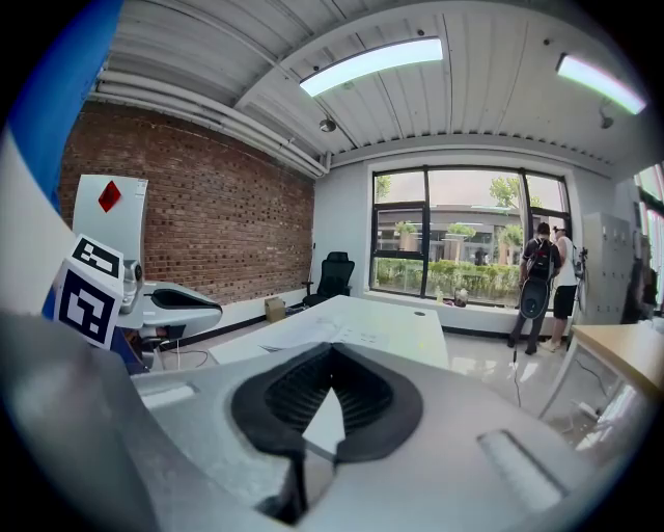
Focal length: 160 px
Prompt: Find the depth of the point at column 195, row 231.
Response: 4.5 ft or so.

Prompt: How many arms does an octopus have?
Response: An octopus has eight arms.

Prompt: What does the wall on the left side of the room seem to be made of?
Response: It seems to be made of reddish-brown bricks.

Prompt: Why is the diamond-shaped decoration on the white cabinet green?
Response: The diamond-shaped decoration is actually red, not green.

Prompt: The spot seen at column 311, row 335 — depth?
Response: It's roughly 1.6 ft from the lens.

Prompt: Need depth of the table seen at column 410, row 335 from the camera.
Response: Around 1.7 ft.

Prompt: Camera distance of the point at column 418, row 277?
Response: I'd say 7.8 ft.

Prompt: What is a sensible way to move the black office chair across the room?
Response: Roll it gently by its backrest.

